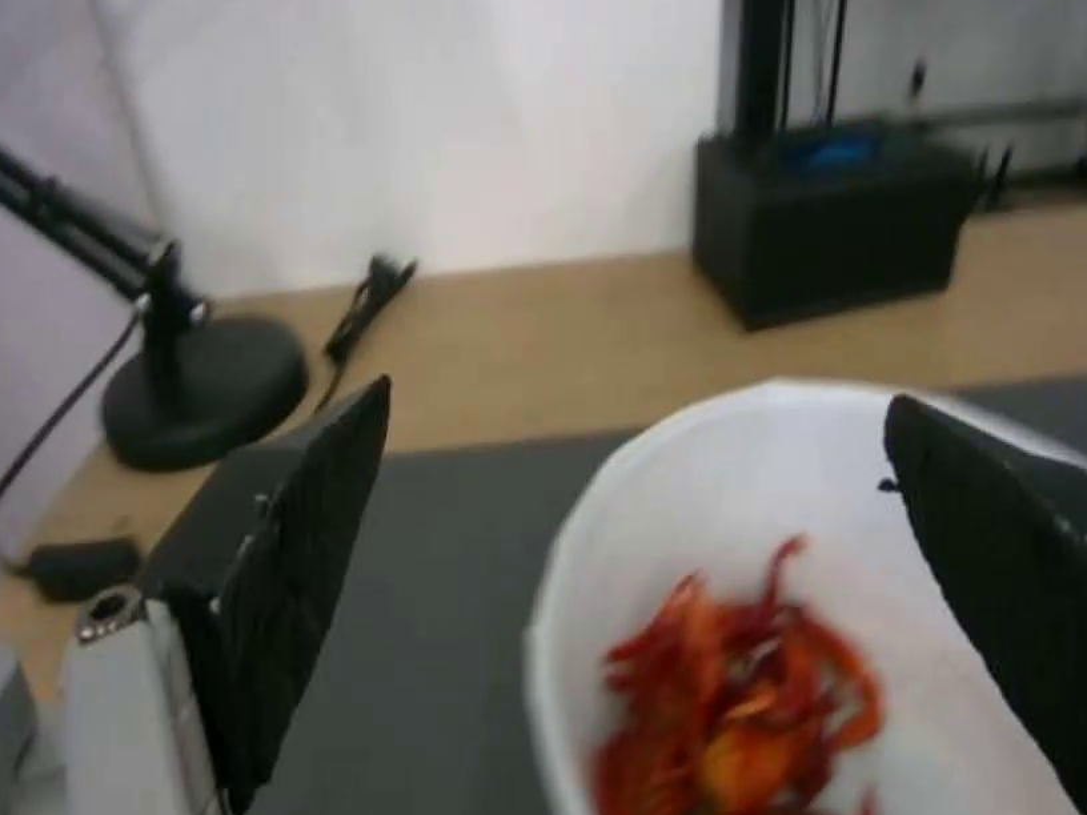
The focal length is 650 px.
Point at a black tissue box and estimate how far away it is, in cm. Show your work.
Location: (819, 220)
Edge pixels: (694, 237), (971, 209)
Span in pixels = sqrt((971 - 694)**2 + (237 - 209)**2) = 278 px
True span ~ 22.6 cm
Distance from the camera = focal length * true span / span in pixels = 650 * 22.6 / 278 = 52.8 cm
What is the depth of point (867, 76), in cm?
271.2
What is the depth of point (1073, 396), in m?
0.453
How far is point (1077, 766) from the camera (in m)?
0.083
